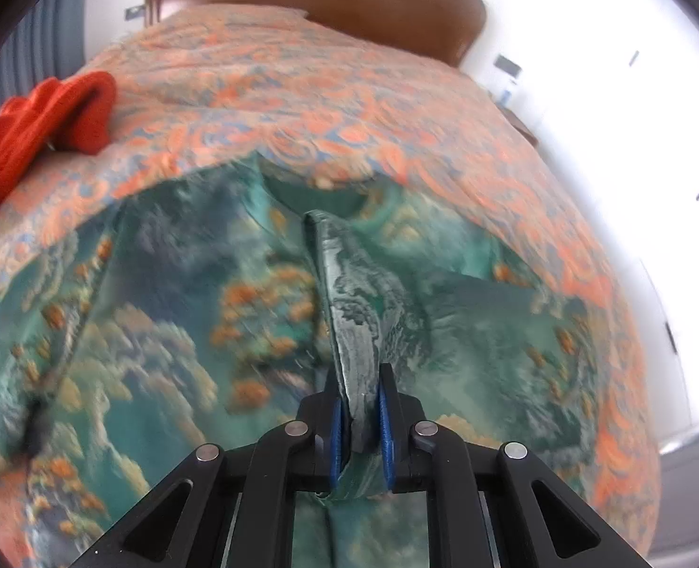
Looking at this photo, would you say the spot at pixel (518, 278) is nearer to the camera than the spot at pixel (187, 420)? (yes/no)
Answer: no
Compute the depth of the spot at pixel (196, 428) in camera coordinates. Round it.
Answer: 15 centimeters
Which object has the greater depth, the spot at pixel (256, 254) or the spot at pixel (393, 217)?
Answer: the spot at pixel (393, 217)
